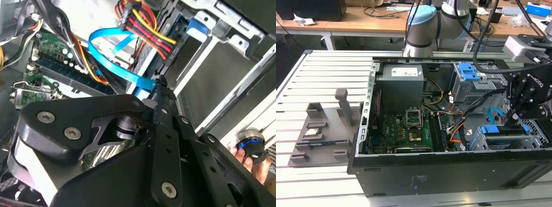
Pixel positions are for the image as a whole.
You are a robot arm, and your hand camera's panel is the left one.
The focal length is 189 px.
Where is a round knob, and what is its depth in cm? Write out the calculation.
Pixel: (250, 141)
Edge pixels: (243, 130), (260, 161)
Apparent size = sqrt((260 - 243)^2 + (161 - 130)^2) = 35 px
True size ≈ 7.3 cm
Depth = focal length * true size / apparent size = 189 * 7.3 / 35 = 39.4 cm
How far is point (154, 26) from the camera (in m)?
0.203
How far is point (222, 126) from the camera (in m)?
0.185
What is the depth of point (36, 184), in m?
0.067
